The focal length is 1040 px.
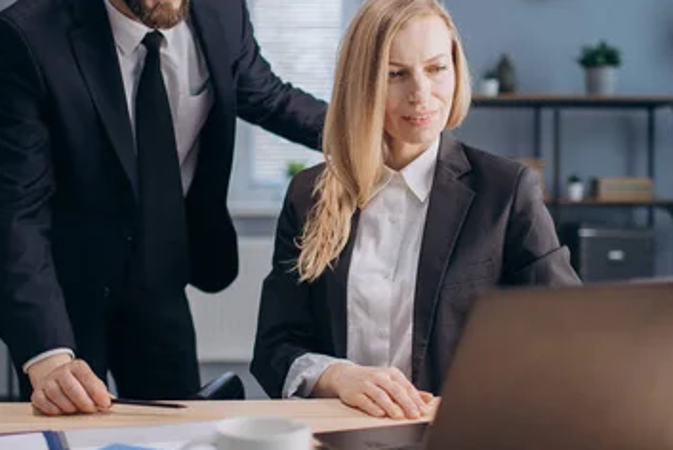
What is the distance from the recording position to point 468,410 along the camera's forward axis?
32.5 inches

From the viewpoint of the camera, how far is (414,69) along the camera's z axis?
5.10 feet

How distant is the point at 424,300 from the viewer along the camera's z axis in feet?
4.93

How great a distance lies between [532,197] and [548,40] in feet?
9.31

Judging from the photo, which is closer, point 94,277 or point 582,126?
point 94,277

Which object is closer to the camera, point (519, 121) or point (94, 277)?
point (94, 277)

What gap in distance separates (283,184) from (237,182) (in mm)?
197

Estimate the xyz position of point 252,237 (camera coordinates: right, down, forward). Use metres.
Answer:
(-0.34, 0.05, 4.27)

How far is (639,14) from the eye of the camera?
4250 mm

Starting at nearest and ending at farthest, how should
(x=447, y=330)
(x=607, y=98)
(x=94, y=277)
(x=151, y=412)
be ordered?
(x=151, y=412) < (x=447, y=330) < (x=94, y=277) < (x=607, y=98)

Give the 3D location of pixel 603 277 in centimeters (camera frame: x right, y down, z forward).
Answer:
(102, 20, 397)

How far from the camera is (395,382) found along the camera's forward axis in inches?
49.1

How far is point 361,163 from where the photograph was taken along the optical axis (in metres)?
1.56

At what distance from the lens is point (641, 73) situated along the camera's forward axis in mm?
4262

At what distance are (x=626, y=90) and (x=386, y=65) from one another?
2.95m

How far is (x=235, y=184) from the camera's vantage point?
4392mm

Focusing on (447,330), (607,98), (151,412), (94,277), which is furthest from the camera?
(607,98)

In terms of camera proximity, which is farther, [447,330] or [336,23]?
[336,23]

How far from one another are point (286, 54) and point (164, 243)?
8.68ft

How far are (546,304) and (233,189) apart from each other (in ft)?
12.0

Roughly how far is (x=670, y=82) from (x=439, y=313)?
123 inches

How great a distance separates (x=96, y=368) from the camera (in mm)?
1798

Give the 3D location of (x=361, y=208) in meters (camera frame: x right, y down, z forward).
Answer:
(0.04, -0.03, 1.60)
